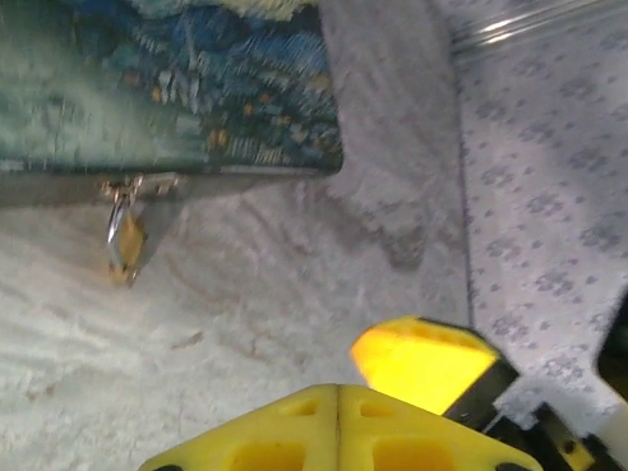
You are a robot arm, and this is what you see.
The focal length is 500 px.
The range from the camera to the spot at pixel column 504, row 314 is 72.2 cm.
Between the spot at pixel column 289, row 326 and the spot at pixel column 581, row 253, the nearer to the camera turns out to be the spot at pixel column 289, row 326.
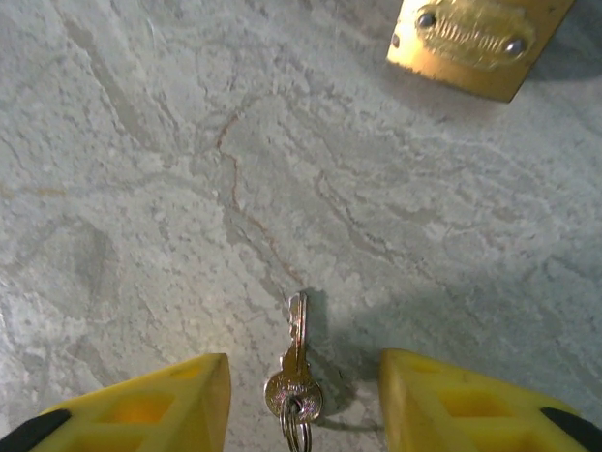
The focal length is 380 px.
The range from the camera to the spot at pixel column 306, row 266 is 9.8 cm.
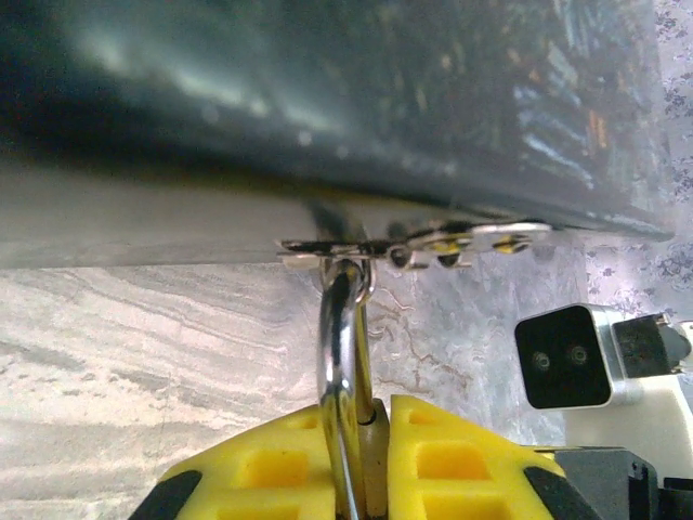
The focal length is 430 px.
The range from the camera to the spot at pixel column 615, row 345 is 17.0 cm.
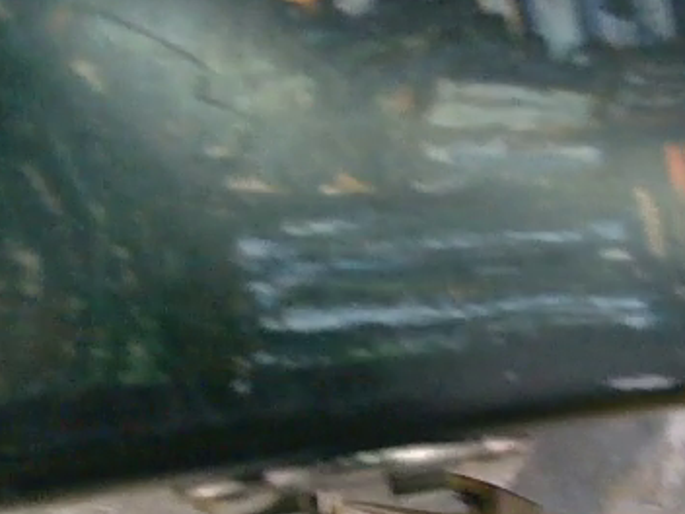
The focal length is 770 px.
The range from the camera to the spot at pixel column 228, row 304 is 4.1 cm.
